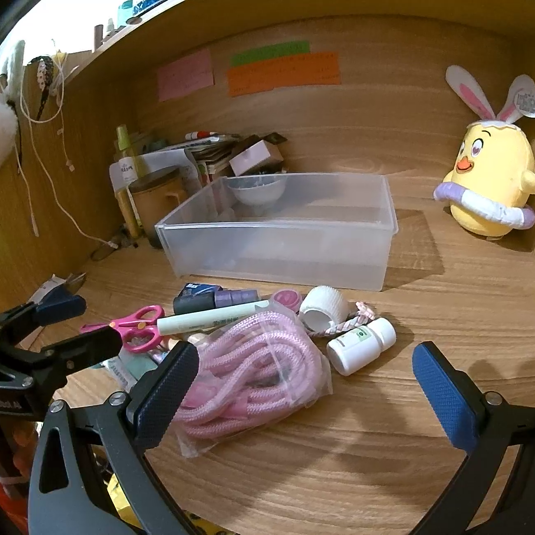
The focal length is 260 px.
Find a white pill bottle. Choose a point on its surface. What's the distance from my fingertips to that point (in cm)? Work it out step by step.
Where the fingertips would meet: pixel (306, 344), depth ≈ 12.9 cm
White pill bottle: pixel (360, 345), depth ≈ 17.1 cm
Forward = object depth − fingertip depth = 17.1 − 12.9 = 4.2 cm
Right of the fingertips ≈ 3.8 cm
Down from the fingertips ≈ 1.4 cm
Total distance = √(forward² + right² + down²) = √(4.2² + 3.8² + 1.4²) = 5.8 cm
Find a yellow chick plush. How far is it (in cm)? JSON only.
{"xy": [494, 181], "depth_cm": 23.7}
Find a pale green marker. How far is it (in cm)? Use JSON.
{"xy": [211, 319], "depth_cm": 21.1}
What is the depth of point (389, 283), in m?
0.26
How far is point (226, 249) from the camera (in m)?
0.26
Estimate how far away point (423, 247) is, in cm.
30.5
